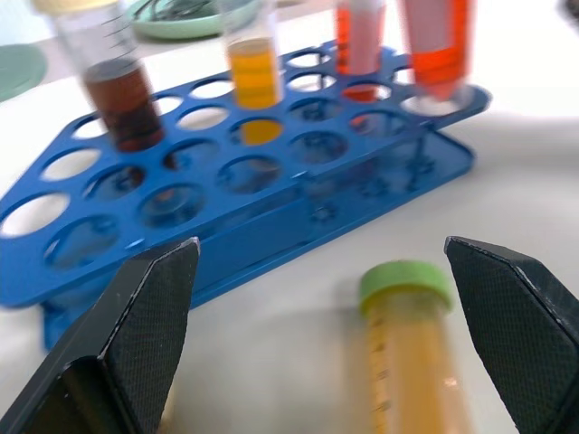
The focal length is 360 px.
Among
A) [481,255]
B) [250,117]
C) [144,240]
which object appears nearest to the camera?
[481,255]

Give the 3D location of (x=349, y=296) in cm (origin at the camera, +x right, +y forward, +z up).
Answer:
(2.7, 15.8, -3.5)

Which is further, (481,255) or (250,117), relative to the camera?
(250,117)

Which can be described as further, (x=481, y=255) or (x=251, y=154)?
(x=251, y=154)

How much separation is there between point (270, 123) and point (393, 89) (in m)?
0.073

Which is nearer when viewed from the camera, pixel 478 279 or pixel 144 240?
pixel 478 279

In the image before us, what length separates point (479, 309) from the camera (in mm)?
84

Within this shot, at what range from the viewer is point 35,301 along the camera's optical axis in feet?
0.391

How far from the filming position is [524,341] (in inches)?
2.66

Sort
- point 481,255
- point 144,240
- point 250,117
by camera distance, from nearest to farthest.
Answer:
point 481,255
point 144,240
point 250,117

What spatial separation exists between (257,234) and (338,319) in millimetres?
51

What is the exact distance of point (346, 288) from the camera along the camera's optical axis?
161 millimetres

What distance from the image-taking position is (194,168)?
0.163 metres

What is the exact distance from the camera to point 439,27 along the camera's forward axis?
153 mm

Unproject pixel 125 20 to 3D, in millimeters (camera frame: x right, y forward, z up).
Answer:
(-69, 149, 83)

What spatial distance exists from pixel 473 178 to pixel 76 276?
0.663 feet

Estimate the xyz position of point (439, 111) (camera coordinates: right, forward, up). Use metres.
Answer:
(0.076, 0.180, 0.054)

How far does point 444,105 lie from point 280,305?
12.7 cm

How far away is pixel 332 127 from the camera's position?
0.584ft

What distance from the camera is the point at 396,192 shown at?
0.198m

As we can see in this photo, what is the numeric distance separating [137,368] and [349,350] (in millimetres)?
96

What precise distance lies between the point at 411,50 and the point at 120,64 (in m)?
0.133

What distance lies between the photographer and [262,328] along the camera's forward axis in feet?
0.494
